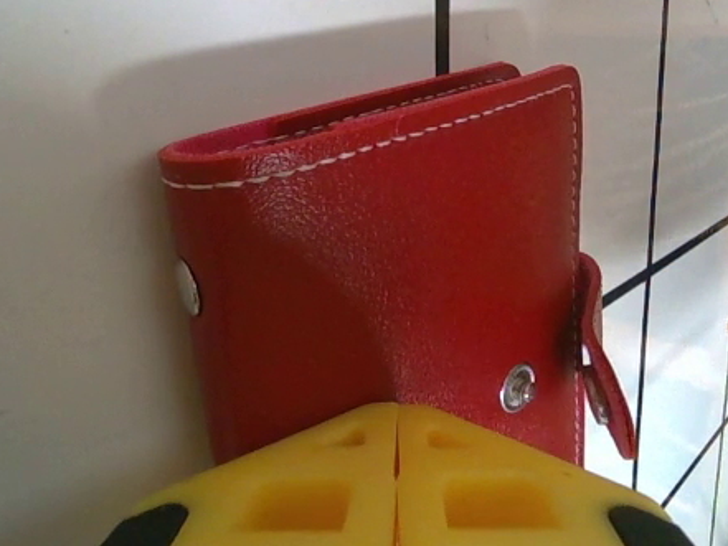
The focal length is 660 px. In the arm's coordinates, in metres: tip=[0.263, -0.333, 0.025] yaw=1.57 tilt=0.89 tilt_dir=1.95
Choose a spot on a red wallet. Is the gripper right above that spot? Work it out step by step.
Red wallet: at (378, 243)
Spot straight below the gripper: (323, 400)
Offset right in the picture ≈ -0.004 m
Offset up in the picture ≈ 0.029 m
Picture right, in the arm's axes = (cos(yaw), sin(yaw)) = (cos(1.57), sin(1.57)) = (0.001, 1.000)
Picture up, in the arm's axes = (-sin(yaw), cos(yaw)) = (-1.000, 0.001)
Move = offset right × picture right + offset up × picture up = -0.004 × (0.001, 1.000) + 0.029 × (-1.000, 0.001) = (-0.029, -0.004) m
Goal = tip + move = (0.263, -0.333) + (-0.029, -0.004) = (0.234, -0.337) m
Distance to move = √((-0.029)² + (-0.004)²) = 0.029 m
Lined up (within 0.02 m)? 0.029 ≥ 0.02, so no
